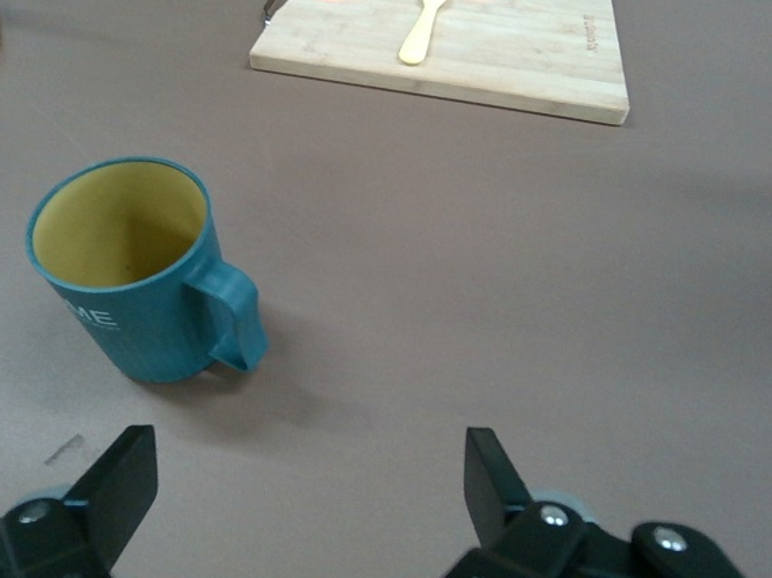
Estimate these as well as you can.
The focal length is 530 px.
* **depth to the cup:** 0.290m
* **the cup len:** 0.120m
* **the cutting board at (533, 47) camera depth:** 0.482m
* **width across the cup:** 0.071m
